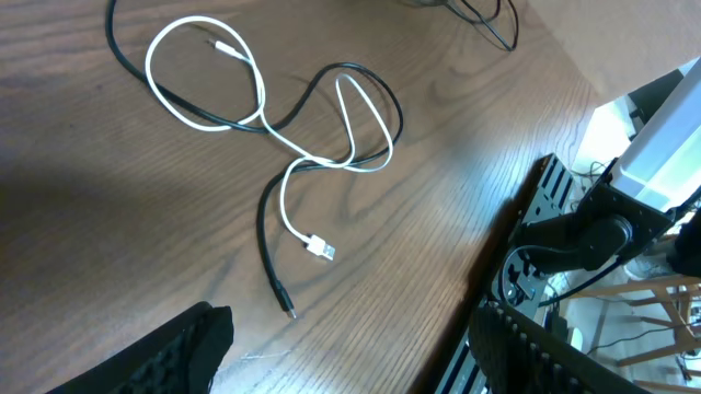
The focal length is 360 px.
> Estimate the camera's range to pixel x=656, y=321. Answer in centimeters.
About 201.4 centimeters
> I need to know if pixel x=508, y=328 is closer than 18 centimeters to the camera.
Yes
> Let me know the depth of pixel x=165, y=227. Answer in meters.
About 0.264 meters
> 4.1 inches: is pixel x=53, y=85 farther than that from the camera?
Yes
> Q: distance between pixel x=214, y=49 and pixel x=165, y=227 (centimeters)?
About 17.7 centimeters
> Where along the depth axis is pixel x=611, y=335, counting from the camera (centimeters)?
About 194.1 centimeters
